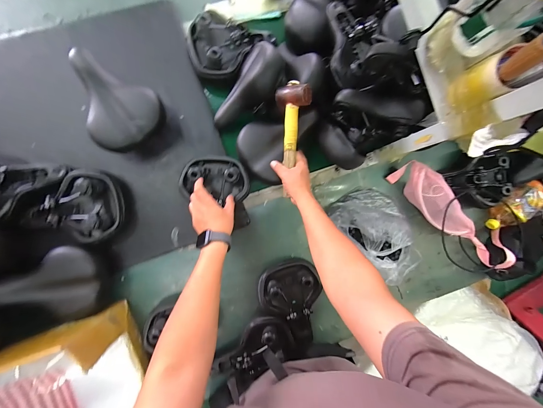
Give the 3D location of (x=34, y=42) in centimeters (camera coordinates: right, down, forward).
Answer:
(-64.1, -43.4, 62.7)

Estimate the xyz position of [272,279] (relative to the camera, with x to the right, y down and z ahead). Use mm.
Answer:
(3, 215, 660)

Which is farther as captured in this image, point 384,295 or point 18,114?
point 18,114

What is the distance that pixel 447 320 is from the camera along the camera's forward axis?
0.93m

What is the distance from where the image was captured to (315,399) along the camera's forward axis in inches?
13.18

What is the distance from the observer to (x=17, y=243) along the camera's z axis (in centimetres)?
58.9

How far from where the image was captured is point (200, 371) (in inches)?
13.83

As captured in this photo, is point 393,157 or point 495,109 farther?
point 393,157

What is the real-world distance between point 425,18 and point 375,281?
515 mm

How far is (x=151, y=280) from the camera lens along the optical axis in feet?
2.22

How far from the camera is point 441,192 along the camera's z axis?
0.68m

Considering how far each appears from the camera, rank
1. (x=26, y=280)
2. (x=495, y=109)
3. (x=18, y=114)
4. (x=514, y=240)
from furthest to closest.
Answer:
(x=514, y=240) > (x=18, y=114) > (x=26, y=280) > (x=495, y=109)

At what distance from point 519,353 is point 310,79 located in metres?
1.22

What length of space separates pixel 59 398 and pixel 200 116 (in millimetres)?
806

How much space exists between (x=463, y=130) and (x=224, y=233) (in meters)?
0.52

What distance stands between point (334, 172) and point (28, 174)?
0.82m

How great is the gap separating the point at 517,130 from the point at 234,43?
666 mm

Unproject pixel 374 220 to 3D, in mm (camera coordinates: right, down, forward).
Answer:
(290, 47, 652)

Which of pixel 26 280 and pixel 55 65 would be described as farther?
pixel 55 65

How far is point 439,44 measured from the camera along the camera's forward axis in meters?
0.42

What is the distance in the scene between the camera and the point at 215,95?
0.71 metres

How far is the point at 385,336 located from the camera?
0.29m

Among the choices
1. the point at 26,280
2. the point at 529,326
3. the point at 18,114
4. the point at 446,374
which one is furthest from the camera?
the point at 529,326
